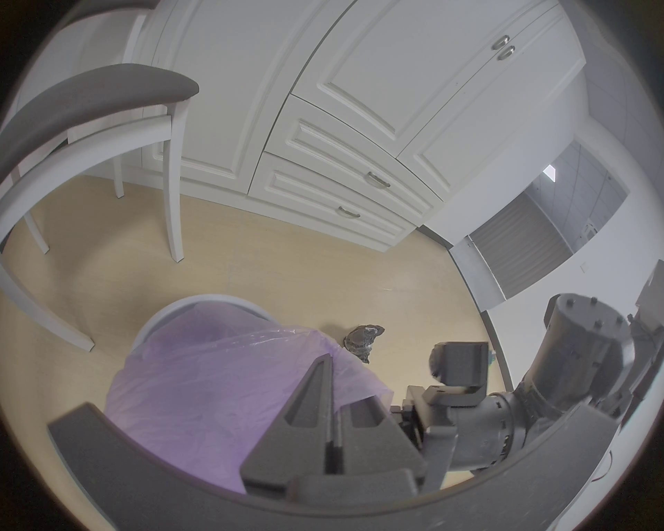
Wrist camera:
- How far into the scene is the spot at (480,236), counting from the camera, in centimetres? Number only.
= 530.8
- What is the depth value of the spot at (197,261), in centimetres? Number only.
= 44.7
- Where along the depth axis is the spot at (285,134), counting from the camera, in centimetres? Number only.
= 43.4
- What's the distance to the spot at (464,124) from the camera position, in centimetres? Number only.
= 43.4
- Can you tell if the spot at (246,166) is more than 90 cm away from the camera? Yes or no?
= no
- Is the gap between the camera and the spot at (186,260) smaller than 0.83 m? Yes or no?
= yes
